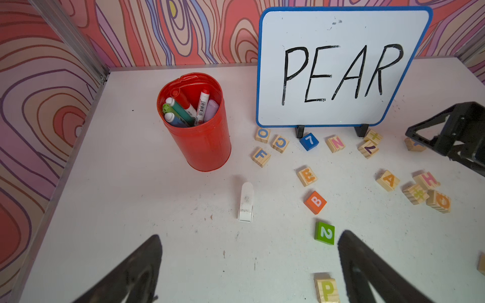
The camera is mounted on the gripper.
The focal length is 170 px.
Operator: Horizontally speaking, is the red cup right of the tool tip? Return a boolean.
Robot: False
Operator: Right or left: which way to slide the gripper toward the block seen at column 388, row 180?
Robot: Right.
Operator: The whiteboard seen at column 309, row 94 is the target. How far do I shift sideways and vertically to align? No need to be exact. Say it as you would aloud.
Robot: Right: fourteen centimetres, up: two centimetres.
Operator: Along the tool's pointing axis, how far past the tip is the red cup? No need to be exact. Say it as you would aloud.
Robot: Eighteen centimetres.
